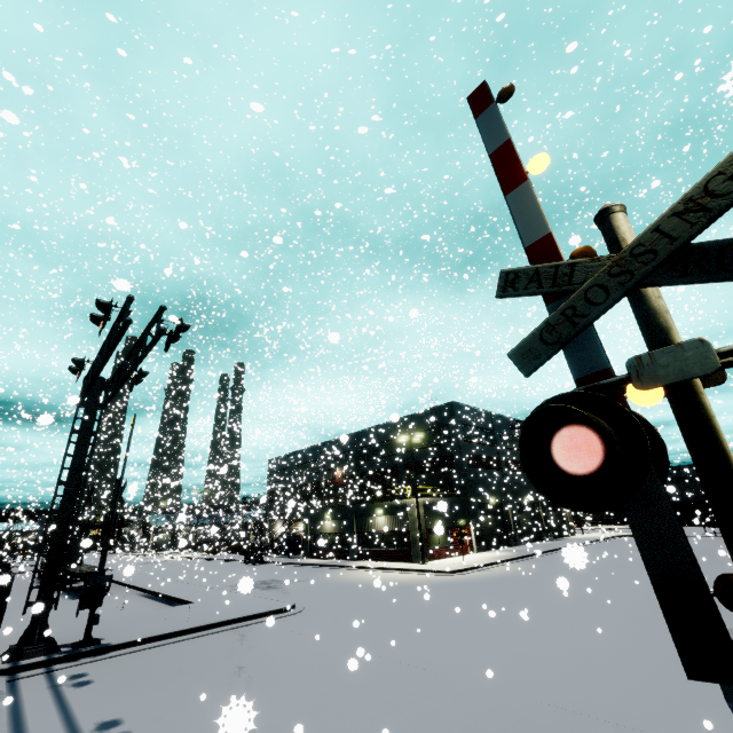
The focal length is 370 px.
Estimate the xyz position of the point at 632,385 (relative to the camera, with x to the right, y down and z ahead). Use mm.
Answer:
(1666, 118, 2293)

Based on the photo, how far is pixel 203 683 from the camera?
356 inches

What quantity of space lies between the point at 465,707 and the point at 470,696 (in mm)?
469

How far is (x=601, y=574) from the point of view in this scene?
20.7 m

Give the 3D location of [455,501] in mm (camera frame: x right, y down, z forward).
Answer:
(8484, 12863, 35031)

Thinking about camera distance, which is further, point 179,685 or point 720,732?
point 179,685

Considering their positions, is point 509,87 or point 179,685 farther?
point 179,685

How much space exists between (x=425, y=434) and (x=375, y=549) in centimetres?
1382

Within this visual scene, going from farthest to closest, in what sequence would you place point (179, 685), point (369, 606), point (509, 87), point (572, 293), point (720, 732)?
1. point (369, 606)
2. point (179, 685)
3. point (720, 732)
4. point (509, 87)
5. point (572, 293)

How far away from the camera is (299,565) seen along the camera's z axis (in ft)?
116

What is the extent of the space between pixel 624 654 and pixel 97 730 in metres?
11.9

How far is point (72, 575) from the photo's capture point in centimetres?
2692

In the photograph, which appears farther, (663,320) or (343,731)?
(343,731)

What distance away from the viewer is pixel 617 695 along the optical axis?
7.18 meters

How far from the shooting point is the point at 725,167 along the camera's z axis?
2193mm

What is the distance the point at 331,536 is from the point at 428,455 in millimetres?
13517

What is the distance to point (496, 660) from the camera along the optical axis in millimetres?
9328

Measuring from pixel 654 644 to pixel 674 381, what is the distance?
1206 cm

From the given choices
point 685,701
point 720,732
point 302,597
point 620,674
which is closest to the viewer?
point 720,732

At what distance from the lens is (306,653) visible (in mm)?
10727

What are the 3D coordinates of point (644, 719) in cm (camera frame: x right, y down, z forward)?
(480, 610, 633)

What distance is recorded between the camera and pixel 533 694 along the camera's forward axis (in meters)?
7.45

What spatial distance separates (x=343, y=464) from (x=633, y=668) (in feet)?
148
